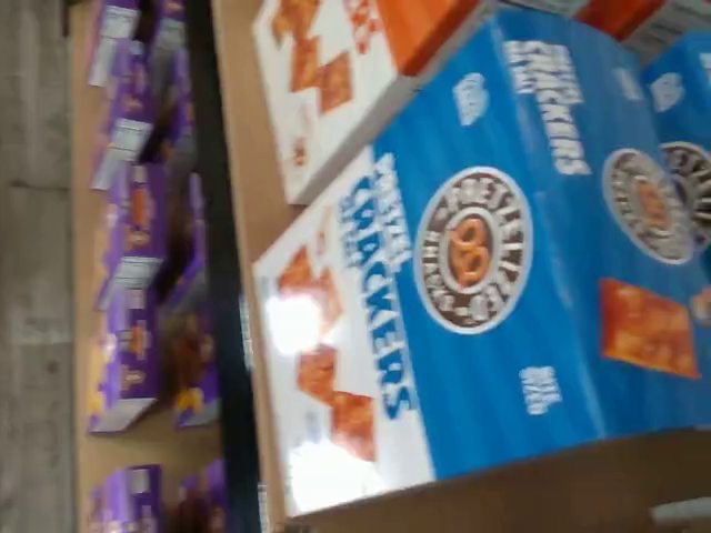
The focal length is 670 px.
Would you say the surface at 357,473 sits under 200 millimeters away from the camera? No
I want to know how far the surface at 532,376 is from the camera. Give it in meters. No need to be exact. 0.20 meters or so.
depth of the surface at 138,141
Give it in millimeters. Roughly 971 millimeters from the viewpoint.
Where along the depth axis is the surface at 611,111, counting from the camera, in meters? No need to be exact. Roughly 0.23 meters.
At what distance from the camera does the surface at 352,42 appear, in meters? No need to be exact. Estimated at 0.35 meters.
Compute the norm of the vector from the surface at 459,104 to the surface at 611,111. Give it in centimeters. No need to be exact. They're about 5 centimeters apart.
